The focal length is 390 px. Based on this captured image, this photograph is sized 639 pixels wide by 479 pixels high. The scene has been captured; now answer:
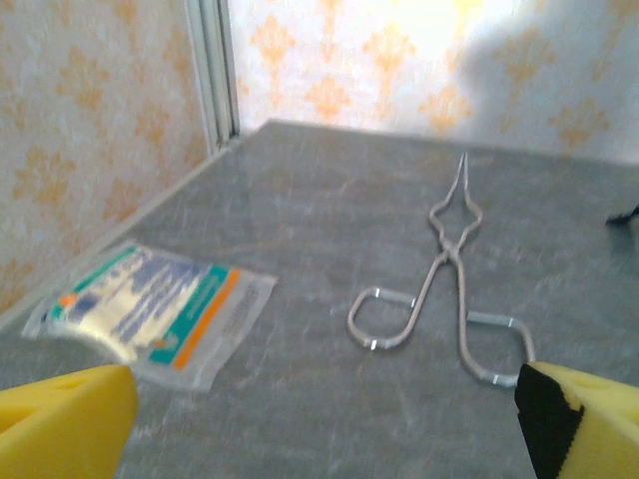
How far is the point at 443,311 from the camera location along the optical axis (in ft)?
0.816

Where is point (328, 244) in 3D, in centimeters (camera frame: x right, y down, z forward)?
(1.1, 0.3, 30.7)

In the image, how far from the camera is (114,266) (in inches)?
10.79

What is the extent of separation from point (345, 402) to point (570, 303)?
16.6cm

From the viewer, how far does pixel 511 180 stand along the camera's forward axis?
1.303 ft

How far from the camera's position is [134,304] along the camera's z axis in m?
0.246

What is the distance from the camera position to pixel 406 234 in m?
0.319

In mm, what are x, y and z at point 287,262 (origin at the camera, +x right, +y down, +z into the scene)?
(-20, 16, 289)

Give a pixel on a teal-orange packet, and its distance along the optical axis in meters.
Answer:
(150, 304), 0.247 meters

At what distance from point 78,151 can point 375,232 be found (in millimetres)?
271

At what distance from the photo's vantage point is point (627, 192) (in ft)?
1.232

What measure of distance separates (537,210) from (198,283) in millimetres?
297

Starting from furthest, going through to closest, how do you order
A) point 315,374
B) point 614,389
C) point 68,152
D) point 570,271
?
point 68,152
point 570,271
point 315,374
point 614,389

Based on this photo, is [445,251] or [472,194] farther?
[472,194]

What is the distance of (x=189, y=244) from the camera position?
0.308 m

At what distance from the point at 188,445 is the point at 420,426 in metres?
0.110

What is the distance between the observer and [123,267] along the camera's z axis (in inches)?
10.79

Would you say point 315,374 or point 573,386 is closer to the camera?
point 573,386
